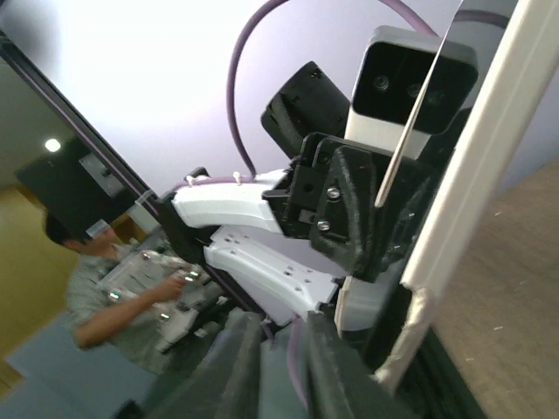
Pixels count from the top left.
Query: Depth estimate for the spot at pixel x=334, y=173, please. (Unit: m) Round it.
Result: 0.19m
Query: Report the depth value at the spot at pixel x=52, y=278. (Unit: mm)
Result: 3228mm
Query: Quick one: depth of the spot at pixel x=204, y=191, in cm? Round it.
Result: 44cm
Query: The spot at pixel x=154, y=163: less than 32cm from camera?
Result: No
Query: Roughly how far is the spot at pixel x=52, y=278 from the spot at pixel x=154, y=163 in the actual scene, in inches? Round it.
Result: 126in
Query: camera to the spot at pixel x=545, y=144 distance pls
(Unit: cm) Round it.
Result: 69cm
